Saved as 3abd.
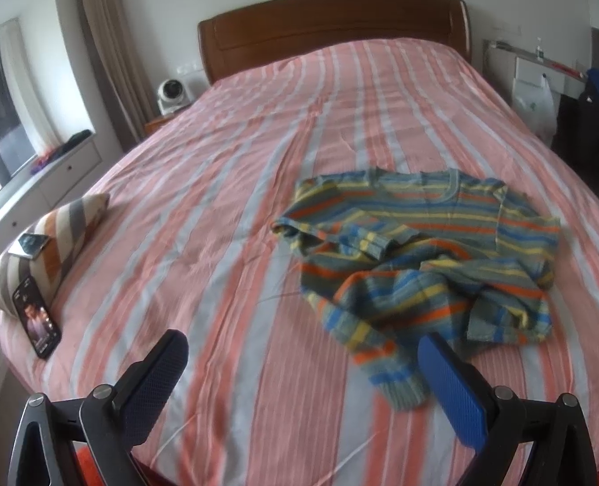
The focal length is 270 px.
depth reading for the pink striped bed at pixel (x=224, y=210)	45.6 cm
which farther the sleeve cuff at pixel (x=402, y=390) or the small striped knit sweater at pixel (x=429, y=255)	the small striped knit sweater
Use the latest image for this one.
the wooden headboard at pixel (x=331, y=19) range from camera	120.1 cm
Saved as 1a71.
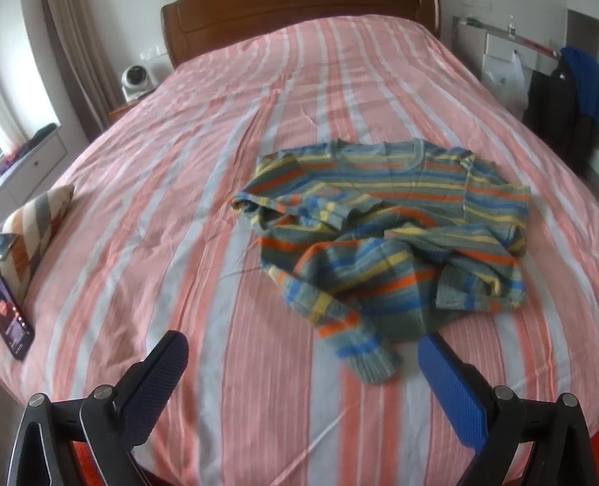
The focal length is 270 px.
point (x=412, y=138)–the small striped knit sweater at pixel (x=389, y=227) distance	27.5 cm
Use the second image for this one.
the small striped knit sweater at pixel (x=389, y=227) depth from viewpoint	29.8 cm
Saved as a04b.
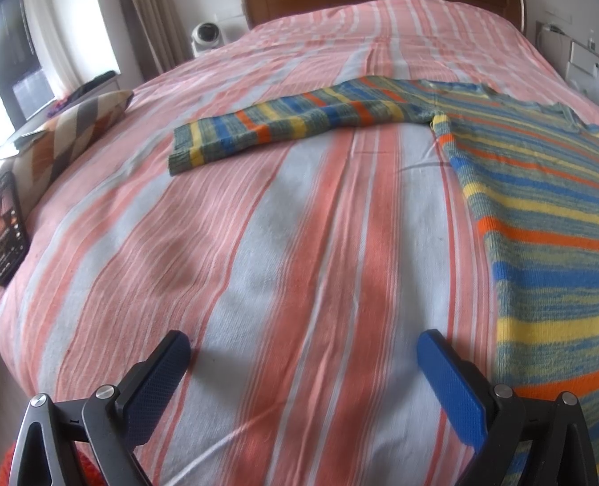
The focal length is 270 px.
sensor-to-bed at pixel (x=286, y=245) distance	12.9 cm
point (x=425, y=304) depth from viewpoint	9.9 cm
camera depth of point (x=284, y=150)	18.9 cm
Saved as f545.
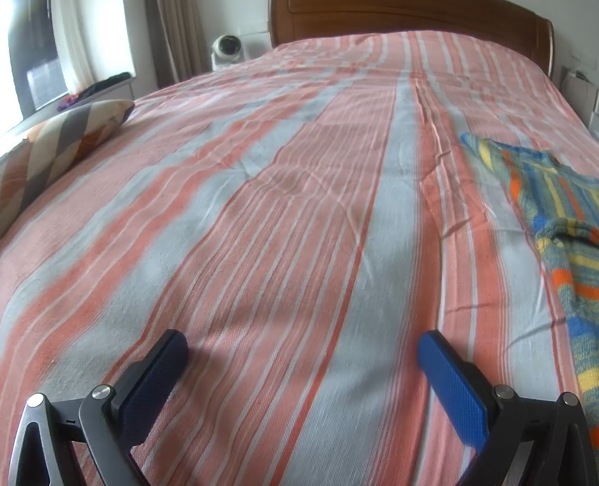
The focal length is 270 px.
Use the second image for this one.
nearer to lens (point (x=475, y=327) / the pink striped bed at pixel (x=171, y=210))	point (x=475, y=327)
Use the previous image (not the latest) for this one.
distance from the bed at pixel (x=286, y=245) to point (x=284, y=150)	9.0 cm
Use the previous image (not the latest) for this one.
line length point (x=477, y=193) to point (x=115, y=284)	20.2 cm
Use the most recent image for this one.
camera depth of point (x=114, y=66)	144.9 cm
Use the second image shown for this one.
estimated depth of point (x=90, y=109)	148.0 cm
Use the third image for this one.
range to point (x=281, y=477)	6.4 cm
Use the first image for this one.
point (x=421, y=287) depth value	24.7 cm
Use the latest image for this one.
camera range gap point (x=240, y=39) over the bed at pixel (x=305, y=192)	139.0 cm
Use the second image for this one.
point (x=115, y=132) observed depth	76.9 cm
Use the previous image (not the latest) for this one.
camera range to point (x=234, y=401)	8.4 cm
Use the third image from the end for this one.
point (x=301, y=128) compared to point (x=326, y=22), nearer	point (x=301, y=128)
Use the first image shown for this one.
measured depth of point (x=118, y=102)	163.5 cm
